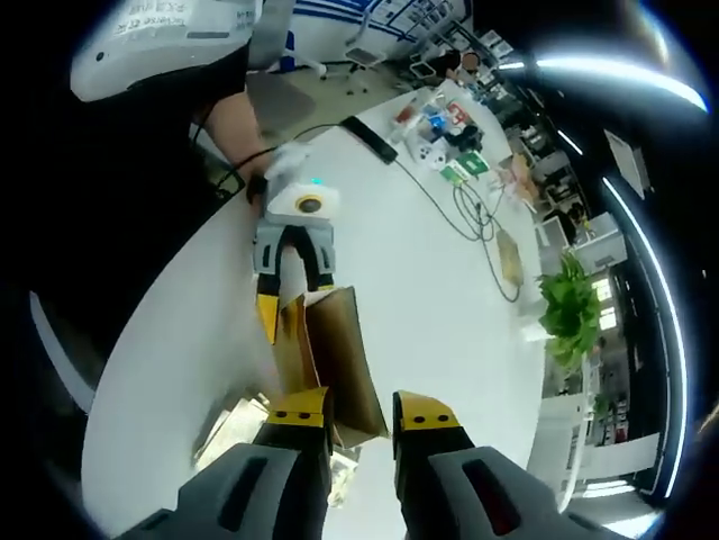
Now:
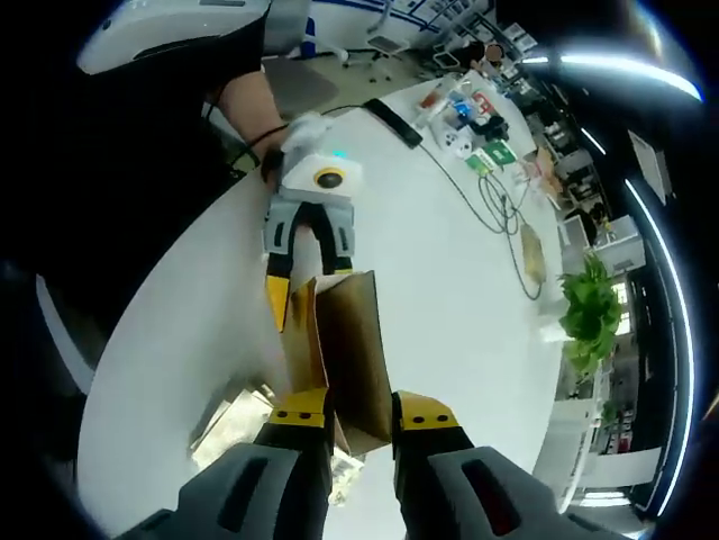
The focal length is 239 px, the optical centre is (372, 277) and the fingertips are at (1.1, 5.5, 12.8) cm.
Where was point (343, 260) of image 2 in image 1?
[325, 277]
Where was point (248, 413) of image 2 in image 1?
[247, 421]
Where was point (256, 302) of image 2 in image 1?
[248, 317]
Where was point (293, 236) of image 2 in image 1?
[280, 257]
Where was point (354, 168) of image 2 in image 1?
[331, 194]
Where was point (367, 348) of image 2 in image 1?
[352, 358]
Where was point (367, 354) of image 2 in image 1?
[352, 363]
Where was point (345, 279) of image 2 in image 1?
[328, 295]
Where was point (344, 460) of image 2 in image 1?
[338, 461]
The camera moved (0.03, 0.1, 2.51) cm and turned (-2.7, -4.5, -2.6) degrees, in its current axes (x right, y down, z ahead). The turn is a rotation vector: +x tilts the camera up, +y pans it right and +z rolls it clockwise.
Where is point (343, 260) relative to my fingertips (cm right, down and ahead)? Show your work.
In image 1: (325, 277)
Lens distortion: small
With the camera's turn undone = (325, 277) rotated by (2.7, 4.5, 2.6) degrees = (344, 264)
Parallax in y = 264 - 260 = 4 px, too small to triangulate
Estimated depth ~ 23.0 cm
Right of the camera = (x - centre x) * depth / focal length = (343 - 372) * 23.0 / 239 = -2.8 cm
Down from the camera = (y - centre y) * depth / focal length = (260 - 277) * 23.0 / 239 = -1.6 cm
Offset = (right, down, depth) - fingertips = (-2.8, -1.6, 23.0) - (1.1, 5.5, 12.8) = (-3.9, -7.1, 10.2) cm
Is that point where the fingertips would close? no
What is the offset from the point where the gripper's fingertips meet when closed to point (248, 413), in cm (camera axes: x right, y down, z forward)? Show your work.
In image 1: (247, 421)
Lens distortion: too large to triangulate
Estimated depth ~ 18.8 cm
Right of the camera ~ -12.4 cm
Down from the camera ~ 13.8 cm
Offset = (right, down, depth) - fingertips = (-12.4, 13.8, 18.8) - (1.1, 5.5, 12.8) = (-13.5, 8.3, 6.0) cm
Is that point where the fingertips would close? no
